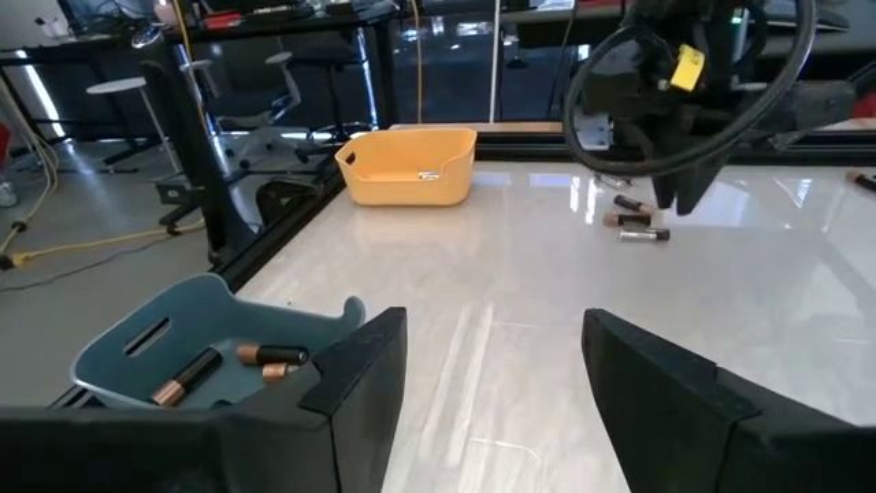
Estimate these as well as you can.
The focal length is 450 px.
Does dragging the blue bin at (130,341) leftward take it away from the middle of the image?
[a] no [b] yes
[b] yes
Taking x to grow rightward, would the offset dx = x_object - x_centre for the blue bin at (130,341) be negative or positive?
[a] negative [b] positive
[a] negative
